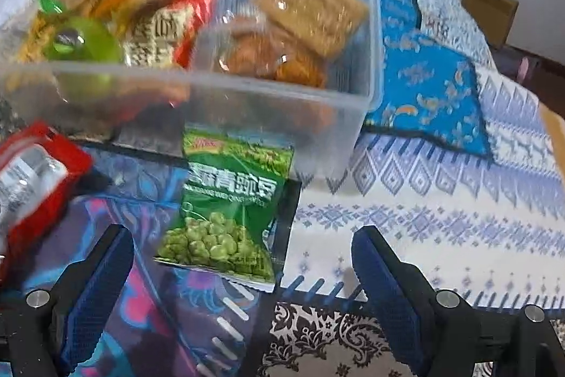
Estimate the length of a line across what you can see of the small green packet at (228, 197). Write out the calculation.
Physical size: about 6.3 cm
Endpoints: (214, 271), (240, 139)
Size in pixels = sqrt((240 - 214)^2 + (271 - 139)^2) = 135 px
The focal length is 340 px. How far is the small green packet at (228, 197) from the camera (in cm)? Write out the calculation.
Depth = focal length * physical size / size in pixels = 340 * 6.3 / 135 = 15.9 cm
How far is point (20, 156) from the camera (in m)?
0.171
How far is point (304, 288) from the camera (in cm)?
14.6
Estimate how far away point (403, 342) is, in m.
0.066
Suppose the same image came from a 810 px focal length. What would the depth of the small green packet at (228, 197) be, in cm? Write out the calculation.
Depth = focal length * physical size / size in pixels = 810 * 6.3 / 135 = 37.8 cm
